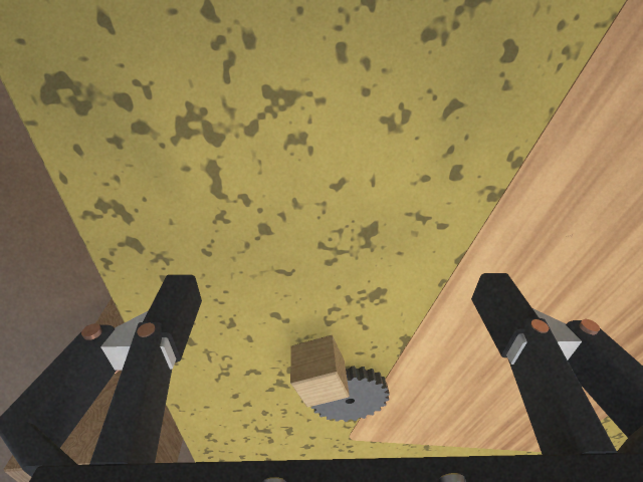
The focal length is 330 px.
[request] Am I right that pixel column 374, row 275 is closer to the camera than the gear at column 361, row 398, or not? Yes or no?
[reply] Yes
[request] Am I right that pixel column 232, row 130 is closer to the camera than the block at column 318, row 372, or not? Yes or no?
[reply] Yes
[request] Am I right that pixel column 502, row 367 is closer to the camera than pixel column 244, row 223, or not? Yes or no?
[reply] No
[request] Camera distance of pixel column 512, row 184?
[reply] 14.3 cm
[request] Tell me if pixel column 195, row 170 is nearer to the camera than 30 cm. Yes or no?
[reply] Yes
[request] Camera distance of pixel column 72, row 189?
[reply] 13.2 cm
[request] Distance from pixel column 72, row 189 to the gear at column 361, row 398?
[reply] 19.3 cm
